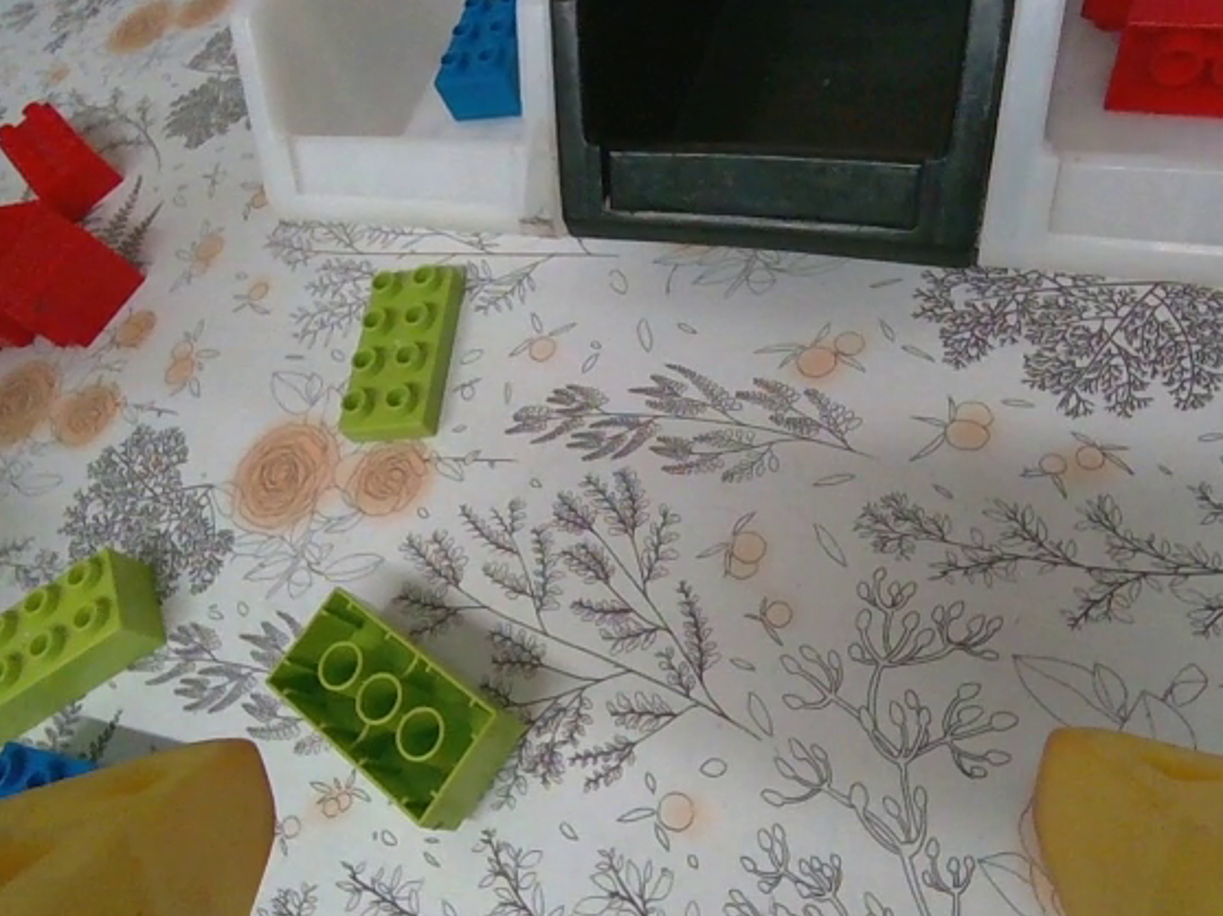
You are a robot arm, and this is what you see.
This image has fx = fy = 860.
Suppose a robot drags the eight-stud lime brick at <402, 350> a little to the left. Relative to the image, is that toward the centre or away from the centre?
away from the centre
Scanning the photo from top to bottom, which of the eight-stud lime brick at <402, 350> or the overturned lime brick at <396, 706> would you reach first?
the eight-stud lime brick
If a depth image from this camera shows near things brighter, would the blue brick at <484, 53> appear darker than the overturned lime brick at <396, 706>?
yes
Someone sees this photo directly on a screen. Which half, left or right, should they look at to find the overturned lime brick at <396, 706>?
left
